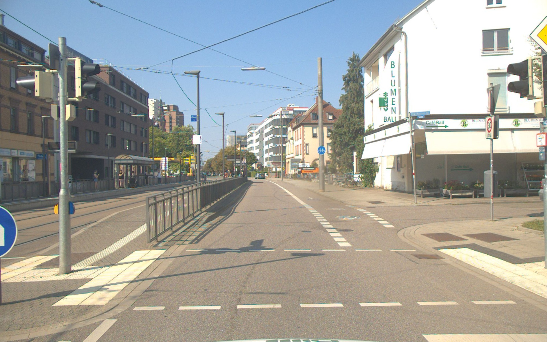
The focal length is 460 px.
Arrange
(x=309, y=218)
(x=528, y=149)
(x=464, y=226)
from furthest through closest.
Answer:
(x=528, y=149) > (x=309, y=218) > (x=464, y=226)

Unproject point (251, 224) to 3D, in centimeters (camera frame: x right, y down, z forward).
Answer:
(-77, 154, 1314)

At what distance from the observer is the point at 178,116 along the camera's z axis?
194ft

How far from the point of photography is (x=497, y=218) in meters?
13.2

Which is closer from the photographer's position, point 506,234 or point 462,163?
point 506,234

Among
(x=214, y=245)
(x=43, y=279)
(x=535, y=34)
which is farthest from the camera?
(x=214, y=245)

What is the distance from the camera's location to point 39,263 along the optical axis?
5.28 metres

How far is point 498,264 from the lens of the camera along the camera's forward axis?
7.51 m

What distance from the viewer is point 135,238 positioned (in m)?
10.5

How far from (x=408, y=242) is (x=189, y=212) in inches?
243

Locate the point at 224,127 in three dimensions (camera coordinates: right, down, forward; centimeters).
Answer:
(-316, -226, 2711)

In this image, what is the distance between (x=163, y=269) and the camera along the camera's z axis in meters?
7.25

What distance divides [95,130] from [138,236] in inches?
2274

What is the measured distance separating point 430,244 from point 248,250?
384 cm

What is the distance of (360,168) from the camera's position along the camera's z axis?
125 feet

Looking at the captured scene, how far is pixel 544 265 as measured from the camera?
7.22m

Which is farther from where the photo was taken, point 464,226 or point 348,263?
point 464,226

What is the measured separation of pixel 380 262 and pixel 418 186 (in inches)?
646

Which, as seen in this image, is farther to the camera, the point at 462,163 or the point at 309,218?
the point at 462,163

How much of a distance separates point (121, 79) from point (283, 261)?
75005 mm

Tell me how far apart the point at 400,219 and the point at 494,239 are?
14.0ft

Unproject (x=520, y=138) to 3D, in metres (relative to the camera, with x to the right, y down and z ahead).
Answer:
(10.67, -1.23, 20.21)

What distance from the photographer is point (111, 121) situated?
72058 mm
